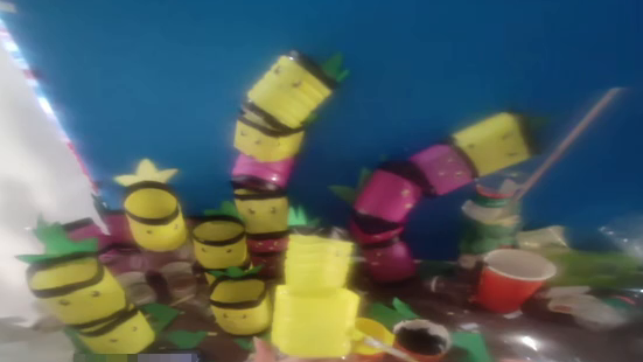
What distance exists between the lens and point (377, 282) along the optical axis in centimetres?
49.2

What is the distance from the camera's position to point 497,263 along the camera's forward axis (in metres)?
0.43

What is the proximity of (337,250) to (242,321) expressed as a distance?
0.15 m

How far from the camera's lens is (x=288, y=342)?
247mm

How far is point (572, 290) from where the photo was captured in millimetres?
472

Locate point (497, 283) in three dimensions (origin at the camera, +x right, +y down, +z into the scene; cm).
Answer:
(20.6, 15.5, 41.6)

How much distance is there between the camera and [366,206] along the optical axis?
425 millimetres

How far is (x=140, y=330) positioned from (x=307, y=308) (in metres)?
0.24

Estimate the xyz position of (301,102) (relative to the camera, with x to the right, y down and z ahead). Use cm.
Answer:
(-2.0, -9.6, 39.8)

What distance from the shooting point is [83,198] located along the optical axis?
48.9cm

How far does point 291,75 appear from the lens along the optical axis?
15.06 inches

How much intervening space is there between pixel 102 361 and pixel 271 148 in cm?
35.8

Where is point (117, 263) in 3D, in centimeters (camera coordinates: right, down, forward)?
(-26.0, 13.5, 44.4)

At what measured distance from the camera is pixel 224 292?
15.23 inches

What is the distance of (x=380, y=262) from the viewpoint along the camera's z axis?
1.529ft
